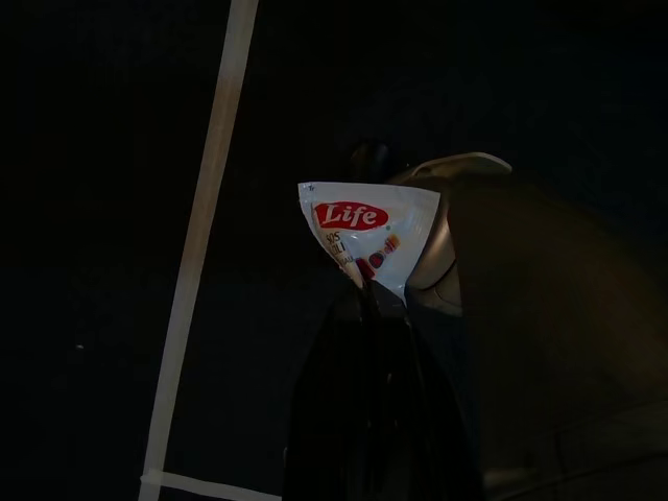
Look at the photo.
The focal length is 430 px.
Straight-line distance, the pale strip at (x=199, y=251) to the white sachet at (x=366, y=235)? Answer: approx. 57.8cm
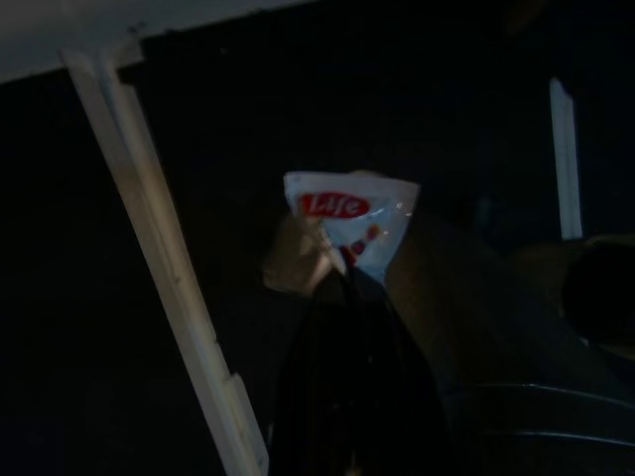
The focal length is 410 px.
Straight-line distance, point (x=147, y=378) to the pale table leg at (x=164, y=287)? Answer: approx. 13.1cm
